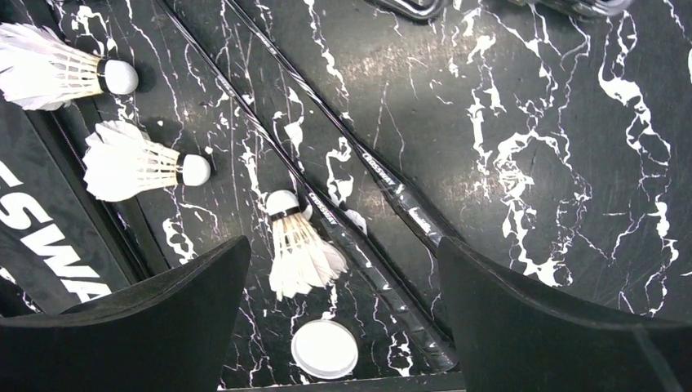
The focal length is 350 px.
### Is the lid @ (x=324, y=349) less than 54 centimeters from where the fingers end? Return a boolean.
true

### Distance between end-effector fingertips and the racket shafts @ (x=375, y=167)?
12.8 centimeters

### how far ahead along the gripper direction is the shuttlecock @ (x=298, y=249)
6.9 centimeters

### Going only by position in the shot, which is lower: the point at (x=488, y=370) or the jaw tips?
the point at (x=488, y=370)

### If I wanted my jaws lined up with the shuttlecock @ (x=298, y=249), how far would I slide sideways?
left 3.7 centimeters

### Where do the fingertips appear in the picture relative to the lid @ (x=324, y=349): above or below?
above

